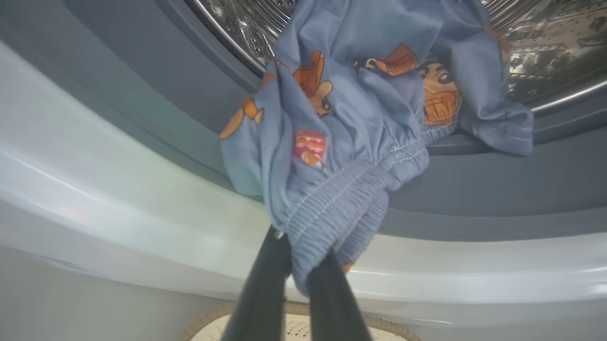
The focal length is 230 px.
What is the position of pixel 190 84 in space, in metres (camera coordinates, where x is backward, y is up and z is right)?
(-0.141, 0.051, -0.070)

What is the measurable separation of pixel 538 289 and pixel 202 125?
26.2 centimetres

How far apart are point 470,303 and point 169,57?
0.943ft

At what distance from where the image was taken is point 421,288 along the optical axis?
7.73 inches

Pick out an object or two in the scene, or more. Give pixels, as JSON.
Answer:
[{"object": "blue garment", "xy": [361, 141]}, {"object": "steel drum", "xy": [546, 42]}, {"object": "grey rubber ring", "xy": [473, 194]}]

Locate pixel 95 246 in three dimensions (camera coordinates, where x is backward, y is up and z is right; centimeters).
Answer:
(-16.4, -6.0, -15.4)

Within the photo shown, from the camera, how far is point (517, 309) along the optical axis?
18.2 cm

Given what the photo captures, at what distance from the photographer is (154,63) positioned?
0.123m

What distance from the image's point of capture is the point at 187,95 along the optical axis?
0.449ft

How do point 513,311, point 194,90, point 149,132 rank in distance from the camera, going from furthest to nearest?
1. point 513,311
2. point 194,90
3. point 149,132

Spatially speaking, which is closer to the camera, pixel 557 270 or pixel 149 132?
pixel 149 132

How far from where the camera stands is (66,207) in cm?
13.5

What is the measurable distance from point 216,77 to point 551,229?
0.736 ft

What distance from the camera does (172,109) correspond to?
0.404ft

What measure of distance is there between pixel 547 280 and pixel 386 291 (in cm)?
11.7

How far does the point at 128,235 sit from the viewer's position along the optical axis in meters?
0.159

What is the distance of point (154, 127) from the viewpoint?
0.359ft
